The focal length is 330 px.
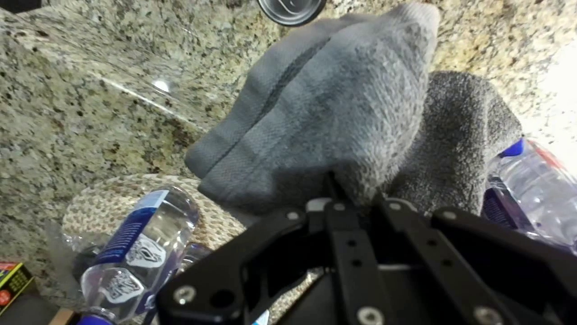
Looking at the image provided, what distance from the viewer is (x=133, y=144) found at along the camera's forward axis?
380 mm

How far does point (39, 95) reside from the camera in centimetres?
35.9

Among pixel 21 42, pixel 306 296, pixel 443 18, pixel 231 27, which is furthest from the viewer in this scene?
pixel 231 27

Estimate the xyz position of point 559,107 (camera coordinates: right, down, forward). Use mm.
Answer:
(338, -70, 415)

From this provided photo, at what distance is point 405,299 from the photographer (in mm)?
85

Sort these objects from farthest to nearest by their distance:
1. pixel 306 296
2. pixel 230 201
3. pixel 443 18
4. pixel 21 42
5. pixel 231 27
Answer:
pixel 231 27 → pixel 443 18 → pixel 21 42 → pixel 230 201 → pixel 306 296

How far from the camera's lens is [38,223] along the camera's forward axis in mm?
480

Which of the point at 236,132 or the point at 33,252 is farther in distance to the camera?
the point at 33,252

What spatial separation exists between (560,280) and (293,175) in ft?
0.338

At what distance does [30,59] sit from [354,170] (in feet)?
1.205

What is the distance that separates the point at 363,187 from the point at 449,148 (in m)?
0.054

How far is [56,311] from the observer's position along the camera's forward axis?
2.035 feet

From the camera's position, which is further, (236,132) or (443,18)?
(443,18)

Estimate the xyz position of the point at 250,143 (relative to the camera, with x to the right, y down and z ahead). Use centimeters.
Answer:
(-2.0, -1.0, 16.8)

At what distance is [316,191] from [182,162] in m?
0.269

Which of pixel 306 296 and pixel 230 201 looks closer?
pixel 306 296

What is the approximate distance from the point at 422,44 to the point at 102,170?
0.398 meters

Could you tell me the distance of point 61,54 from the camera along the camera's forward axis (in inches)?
13.15

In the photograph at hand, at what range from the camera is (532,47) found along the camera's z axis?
382 millimetres

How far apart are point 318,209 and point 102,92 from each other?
0.316 metres

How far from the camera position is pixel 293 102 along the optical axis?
0.515 feet

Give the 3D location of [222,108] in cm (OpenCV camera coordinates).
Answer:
(-8.7, -7.0, 42.0)

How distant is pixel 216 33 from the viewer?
16.38 inches
